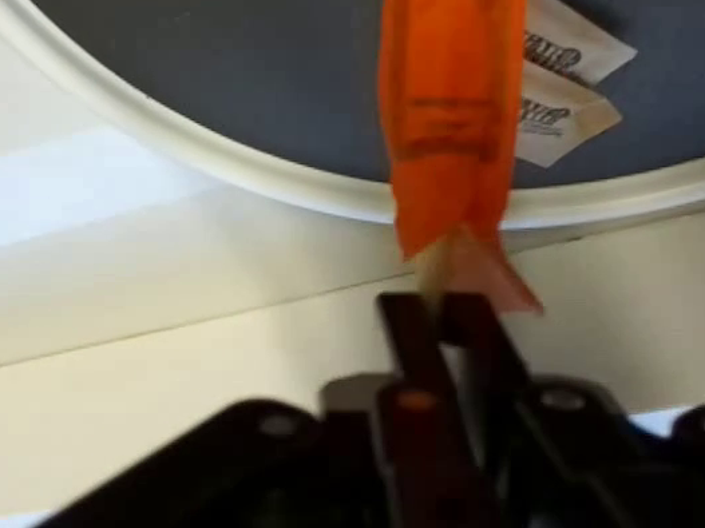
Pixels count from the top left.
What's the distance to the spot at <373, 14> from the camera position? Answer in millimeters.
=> 365 millimeters.
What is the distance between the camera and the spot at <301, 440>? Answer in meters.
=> 0.117 meters.
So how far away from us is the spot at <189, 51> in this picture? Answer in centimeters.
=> 37.5 centimeters.
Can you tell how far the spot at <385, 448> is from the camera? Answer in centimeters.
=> 11.7 centimeters.
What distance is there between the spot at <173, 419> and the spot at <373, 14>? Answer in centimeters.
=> 25.9 centimeters.
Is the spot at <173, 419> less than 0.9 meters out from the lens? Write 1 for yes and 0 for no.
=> 1
